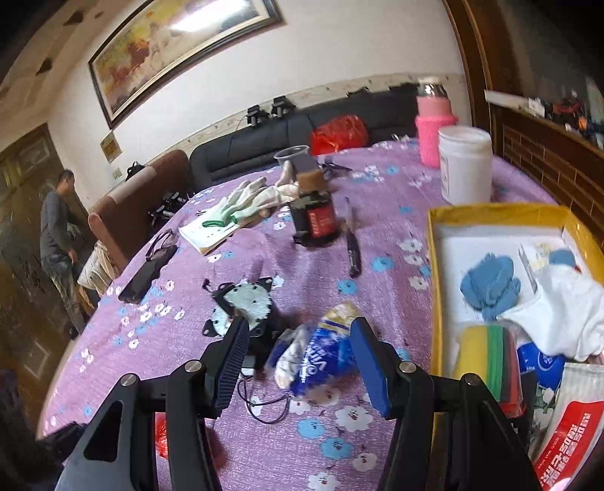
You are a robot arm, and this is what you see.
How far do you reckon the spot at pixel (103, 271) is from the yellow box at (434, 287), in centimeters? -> 181.5 centimeters.
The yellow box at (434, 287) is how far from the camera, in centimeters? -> 16.5 centimeters.
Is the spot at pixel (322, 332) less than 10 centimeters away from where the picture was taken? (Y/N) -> N.
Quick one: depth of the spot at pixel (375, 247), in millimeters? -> 269 millimeters.
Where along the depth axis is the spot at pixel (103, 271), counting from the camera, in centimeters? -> 120.7 centimeters.
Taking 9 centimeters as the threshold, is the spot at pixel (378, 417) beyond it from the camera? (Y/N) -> Y.
